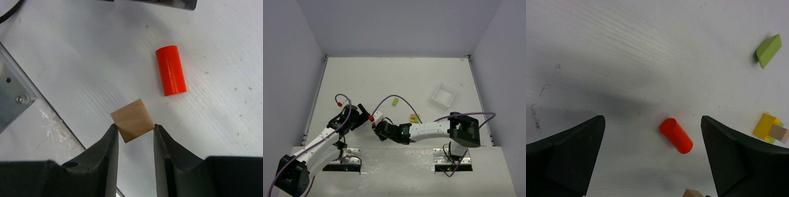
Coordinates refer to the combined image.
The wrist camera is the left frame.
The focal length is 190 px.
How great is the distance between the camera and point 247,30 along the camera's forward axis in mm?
190

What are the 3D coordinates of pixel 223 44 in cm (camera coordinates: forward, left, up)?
(19.3, -9.5, 5.6)

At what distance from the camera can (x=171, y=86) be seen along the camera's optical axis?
18.4 centimetres

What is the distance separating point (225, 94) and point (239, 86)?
0.051 feet

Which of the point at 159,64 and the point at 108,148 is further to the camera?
the point at 159,64

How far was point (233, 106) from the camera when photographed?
190 millimetres

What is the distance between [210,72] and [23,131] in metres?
0.217

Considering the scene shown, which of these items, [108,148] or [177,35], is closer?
[108,148]

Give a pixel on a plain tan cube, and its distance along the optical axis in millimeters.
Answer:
[132,120], 136 millimeters

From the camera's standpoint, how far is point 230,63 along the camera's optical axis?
0.628 feet

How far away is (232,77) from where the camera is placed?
191mm

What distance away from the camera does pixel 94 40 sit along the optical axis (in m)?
0.214

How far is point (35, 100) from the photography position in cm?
22.2

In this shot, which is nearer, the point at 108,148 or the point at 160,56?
the point at 108,148

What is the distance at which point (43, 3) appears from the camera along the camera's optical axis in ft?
0.768

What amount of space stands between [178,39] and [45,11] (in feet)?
0.527

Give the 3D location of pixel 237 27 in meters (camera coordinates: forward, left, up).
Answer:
(0.191, -0.109, 0.073)

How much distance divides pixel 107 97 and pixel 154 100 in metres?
0.052
